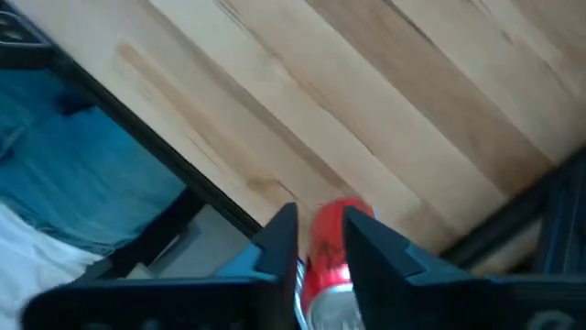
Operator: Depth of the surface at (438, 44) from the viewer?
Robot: About 23.8 centimetres.
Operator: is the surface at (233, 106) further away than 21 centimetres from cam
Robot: Yes.
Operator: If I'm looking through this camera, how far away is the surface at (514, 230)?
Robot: About 25.8 centimetres.
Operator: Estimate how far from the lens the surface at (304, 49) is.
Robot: About 25.5 centimetres.
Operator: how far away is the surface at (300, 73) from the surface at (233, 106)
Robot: About 7.0 centimetres.
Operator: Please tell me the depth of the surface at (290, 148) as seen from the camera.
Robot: About 28.4 centimetres.
